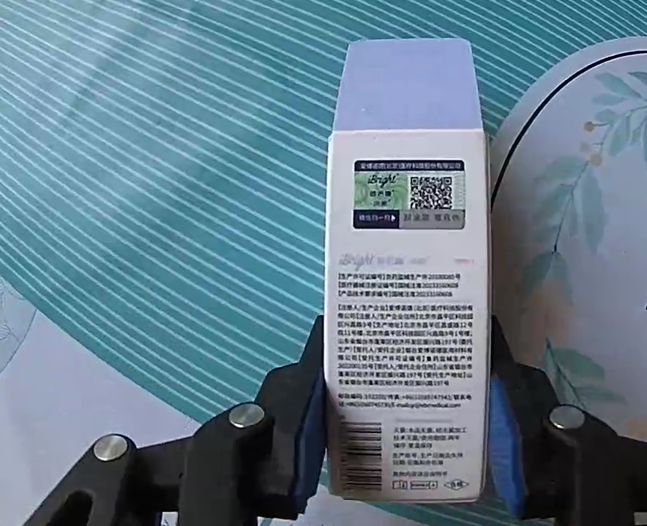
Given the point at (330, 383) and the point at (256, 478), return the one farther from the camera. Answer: the point at (330, 383)
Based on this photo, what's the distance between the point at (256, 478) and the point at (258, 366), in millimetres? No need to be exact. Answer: 62mm
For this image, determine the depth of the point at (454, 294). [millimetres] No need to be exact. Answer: 92mm
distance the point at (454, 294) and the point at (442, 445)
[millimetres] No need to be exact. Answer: 34mm
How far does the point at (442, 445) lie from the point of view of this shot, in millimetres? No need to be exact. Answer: 92mm
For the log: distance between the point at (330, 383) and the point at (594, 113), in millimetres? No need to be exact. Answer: 124mm
